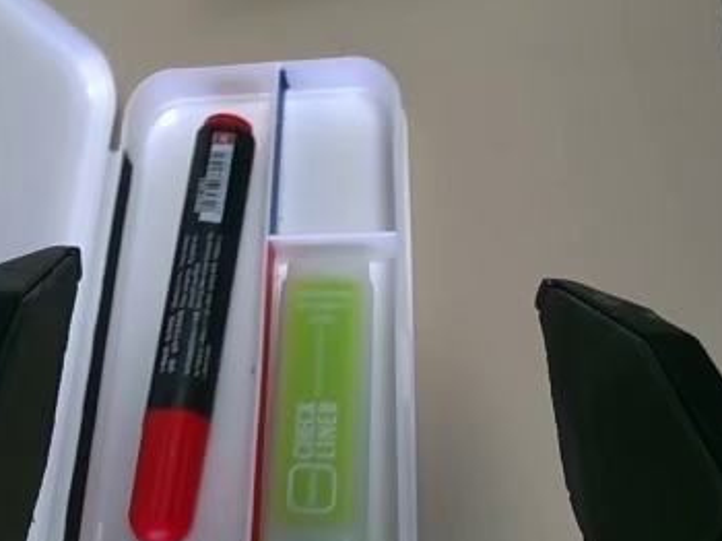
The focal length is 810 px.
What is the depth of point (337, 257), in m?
0.224
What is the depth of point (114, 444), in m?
0.213
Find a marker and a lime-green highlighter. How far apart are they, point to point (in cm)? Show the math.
Marker: pixel (178, 418), depth ≈ 20.2 cm
Lime-green highlighter: pixel (316, 442), depth ≈ 19.6 cm
Gap in the image plane ≈ 3.4 cm
Depth gap = 20.2 − 19.6 = 0.6 cm
Straight-line distance = √(gap in the image plane² + depth gap²) = √(3.4² + 0.6²) = 3.5 cm
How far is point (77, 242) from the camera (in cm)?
23.0
